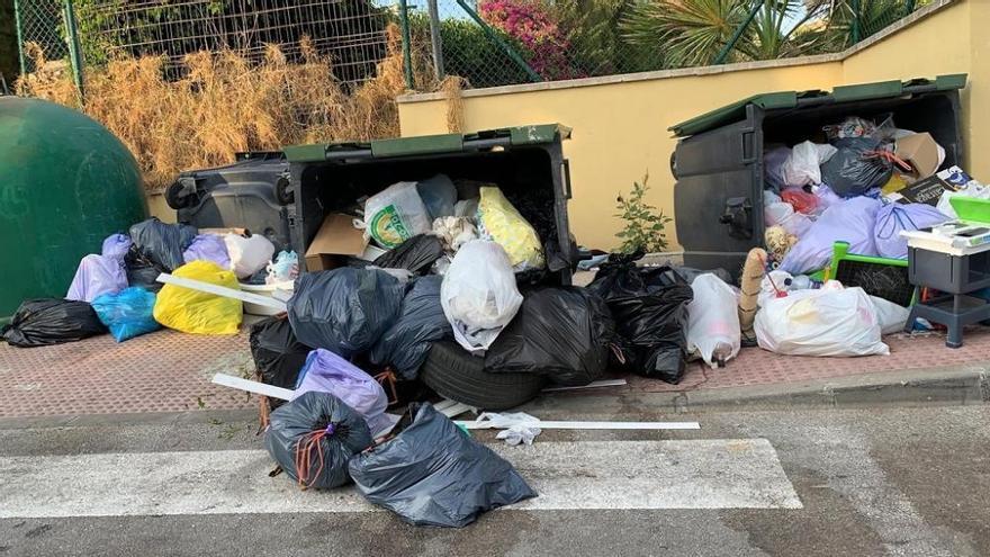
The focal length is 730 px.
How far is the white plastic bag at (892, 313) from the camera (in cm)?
438.1
